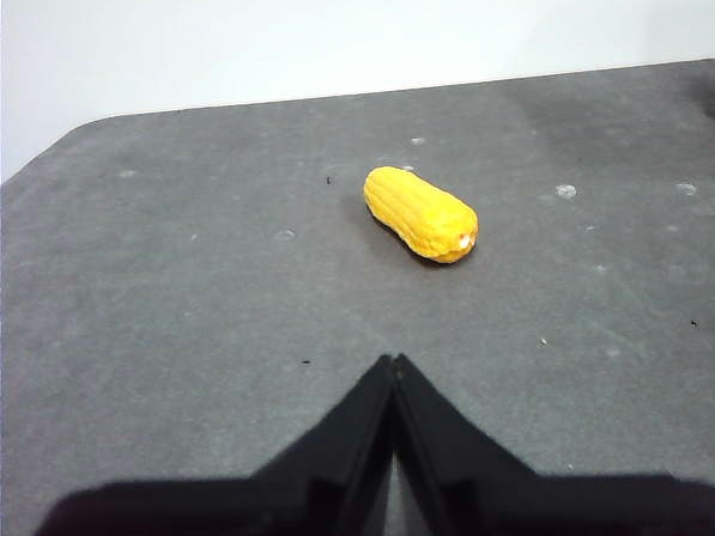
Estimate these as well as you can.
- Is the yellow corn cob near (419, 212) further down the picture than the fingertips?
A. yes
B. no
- B.
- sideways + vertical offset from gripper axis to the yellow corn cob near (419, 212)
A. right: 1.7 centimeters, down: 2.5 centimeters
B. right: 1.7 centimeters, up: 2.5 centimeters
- A.
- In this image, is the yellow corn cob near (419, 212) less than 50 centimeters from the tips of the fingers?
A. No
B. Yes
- B.
